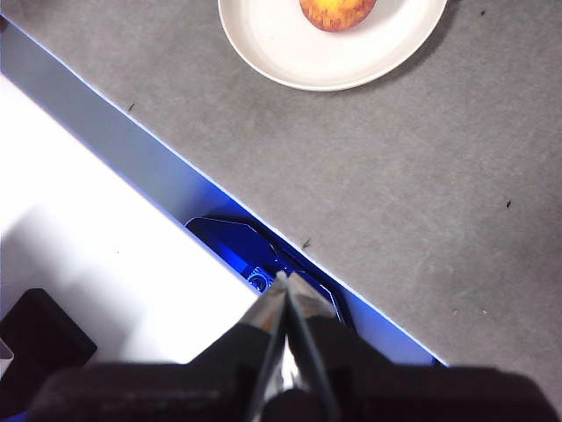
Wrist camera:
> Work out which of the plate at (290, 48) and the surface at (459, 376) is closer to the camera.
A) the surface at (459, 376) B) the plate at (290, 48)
A) the surface at (459, 376)
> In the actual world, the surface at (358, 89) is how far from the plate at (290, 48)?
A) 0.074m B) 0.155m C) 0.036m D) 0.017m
A) 0.074m
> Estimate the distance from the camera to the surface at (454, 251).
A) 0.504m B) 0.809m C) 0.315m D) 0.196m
C) 0.315m
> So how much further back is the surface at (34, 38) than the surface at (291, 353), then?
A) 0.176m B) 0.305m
B) 0.305m
